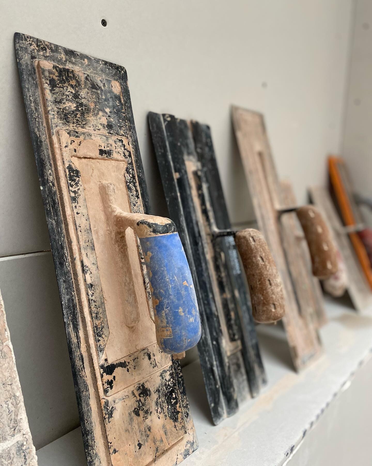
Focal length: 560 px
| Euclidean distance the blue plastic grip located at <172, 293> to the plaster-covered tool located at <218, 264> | 18.8 cm. |
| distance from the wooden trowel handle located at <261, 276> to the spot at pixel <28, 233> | 22.7 cm. |
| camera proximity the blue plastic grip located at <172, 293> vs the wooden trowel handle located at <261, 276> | The blue plastic grip. |
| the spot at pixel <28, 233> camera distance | 52.0 cm. |
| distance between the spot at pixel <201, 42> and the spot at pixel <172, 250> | 33.9 cm. |
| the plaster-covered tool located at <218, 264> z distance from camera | 63.0 cm. |
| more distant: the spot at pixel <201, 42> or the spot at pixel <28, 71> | The spot at pixel <201, 42>. |
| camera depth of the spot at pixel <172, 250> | 45.6 cm. |
